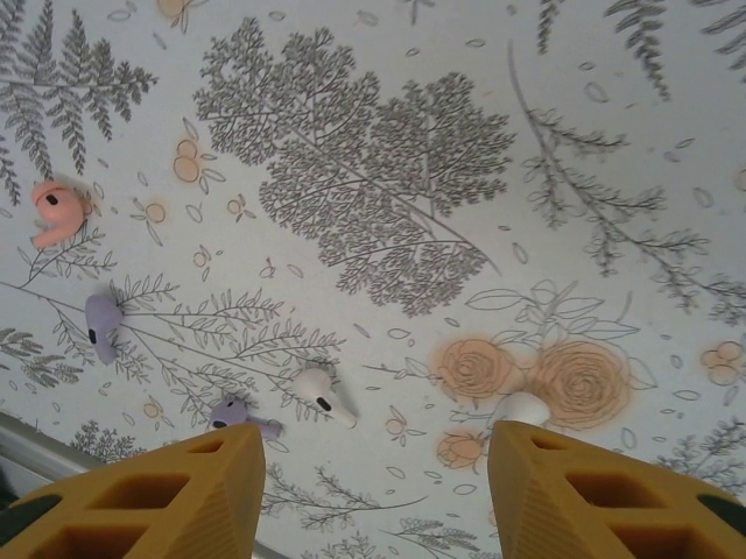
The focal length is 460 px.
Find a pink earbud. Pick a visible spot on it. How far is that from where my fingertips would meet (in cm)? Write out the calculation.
Where the fingertips would meet: pixel (377, 445), depth: about 9.4 cm
Pink earbud: pixel (56, 212), depth: about 18.6 cm
Ahead = object depth - fingertip depth = 18.6 - 9.4 = 9.2 cm
Right of the fingertips: about -13.1 cm
Down from the fingertips: about -6.1 cm
Distance = sqrt(ahead^2 + right^2 + down^2) = sqrt(9.2^2 + (-13.1)^2 + (-6.1)^2) = 17.1 cm
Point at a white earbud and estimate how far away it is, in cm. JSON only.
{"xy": [323, 396], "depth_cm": 19.1}
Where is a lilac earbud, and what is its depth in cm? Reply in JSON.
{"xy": [103, 323], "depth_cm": 19.9}
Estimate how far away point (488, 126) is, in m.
0.161
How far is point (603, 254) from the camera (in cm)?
16.7
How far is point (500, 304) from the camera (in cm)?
17.8
